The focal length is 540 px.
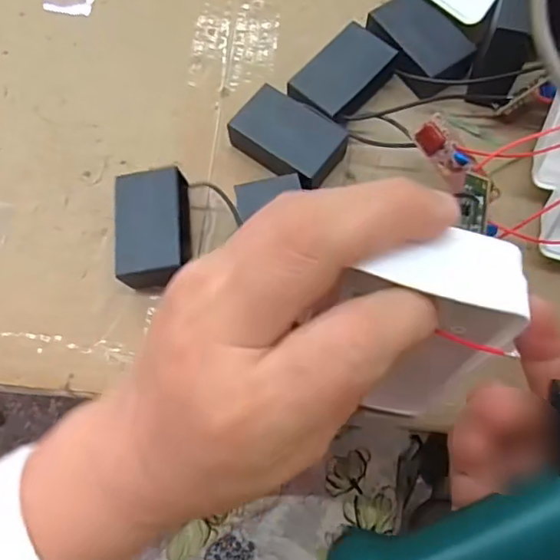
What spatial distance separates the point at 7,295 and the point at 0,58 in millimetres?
132

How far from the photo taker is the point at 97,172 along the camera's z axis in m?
0.257

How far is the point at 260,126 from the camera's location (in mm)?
244

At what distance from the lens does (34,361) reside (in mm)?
229

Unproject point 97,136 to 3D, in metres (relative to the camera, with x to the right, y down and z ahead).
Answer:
(-0.090, -0.070, 0.263)

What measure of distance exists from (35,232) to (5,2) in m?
0.140

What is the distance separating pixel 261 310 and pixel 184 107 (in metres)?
0.169

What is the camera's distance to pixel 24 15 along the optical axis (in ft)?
0.945

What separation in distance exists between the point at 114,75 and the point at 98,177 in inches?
2.30

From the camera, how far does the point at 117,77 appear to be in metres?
0.274

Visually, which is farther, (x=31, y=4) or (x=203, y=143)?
(x=31, y=4)

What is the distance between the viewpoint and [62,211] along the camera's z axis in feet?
0.825

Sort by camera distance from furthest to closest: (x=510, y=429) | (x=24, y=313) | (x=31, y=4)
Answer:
(x=31, y=4)
(x=24, y=313)
(x=510, y=429)

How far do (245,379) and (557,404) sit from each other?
0.094 m

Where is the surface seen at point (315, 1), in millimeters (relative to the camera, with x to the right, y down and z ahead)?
(19, -146, 282)

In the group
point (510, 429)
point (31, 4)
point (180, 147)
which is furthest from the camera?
point (31, 4)

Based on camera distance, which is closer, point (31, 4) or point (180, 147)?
point (180, 147)

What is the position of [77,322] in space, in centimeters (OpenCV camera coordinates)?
(-8.8, 1.8, 23.4)

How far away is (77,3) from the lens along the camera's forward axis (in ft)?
0.945

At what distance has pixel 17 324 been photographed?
232 millimetres

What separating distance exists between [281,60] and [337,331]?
0.622 feet

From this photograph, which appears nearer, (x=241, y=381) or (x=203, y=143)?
(x=241, y=381)

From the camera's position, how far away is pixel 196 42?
0.909ft
